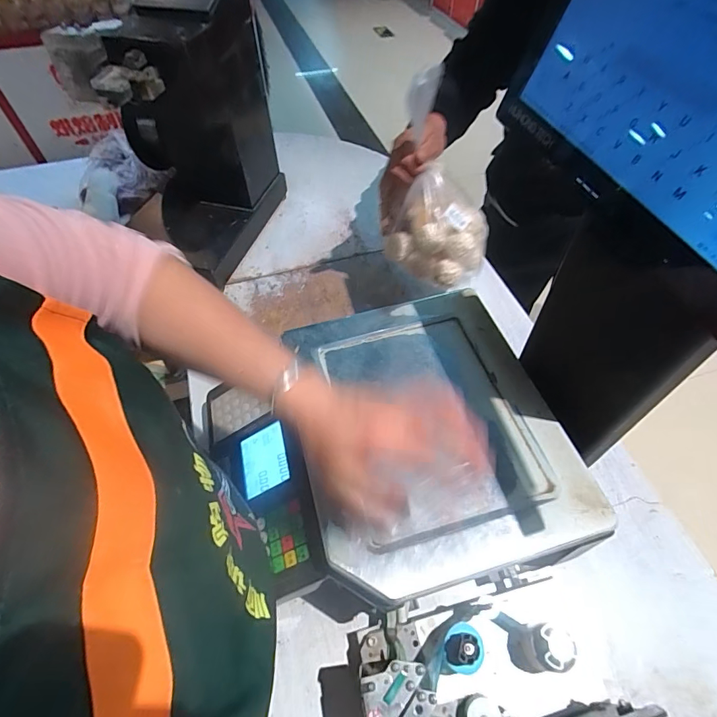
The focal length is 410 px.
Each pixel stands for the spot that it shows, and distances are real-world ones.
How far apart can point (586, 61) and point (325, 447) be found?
36.6 centimetres

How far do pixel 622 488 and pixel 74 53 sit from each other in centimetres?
99.1

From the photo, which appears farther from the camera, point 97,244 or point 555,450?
point 555,450

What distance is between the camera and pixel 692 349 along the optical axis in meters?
0.358

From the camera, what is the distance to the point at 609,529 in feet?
1.328

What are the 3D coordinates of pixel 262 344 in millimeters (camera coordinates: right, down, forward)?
(-84, -13, 362)

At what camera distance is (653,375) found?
40.1cm

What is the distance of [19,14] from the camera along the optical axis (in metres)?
1.848

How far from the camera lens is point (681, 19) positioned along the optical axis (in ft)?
0.842

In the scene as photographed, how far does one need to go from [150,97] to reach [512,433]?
70.5 centimetres

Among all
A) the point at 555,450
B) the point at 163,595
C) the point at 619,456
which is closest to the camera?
the point at 163,595

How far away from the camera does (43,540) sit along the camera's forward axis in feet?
0.582

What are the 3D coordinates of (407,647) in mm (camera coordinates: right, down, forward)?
(53, 309, 445)

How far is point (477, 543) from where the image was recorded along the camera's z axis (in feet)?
1.312

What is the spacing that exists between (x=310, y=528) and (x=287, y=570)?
0.160 feet

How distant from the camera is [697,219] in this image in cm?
25.5

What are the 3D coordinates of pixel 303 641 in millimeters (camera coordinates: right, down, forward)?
(-64, 332, 489)

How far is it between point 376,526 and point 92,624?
0.874ft

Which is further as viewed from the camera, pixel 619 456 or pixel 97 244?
pixel 619 456

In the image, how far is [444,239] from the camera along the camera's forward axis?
625mm

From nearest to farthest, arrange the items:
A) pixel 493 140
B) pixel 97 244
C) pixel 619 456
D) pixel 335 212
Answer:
pixel 97 244 → pixel 619 456 → pixel 493 140 → pixel 335 212

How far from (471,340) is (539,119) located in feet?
0.852

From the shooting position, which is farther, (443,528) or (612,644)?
(612,644)
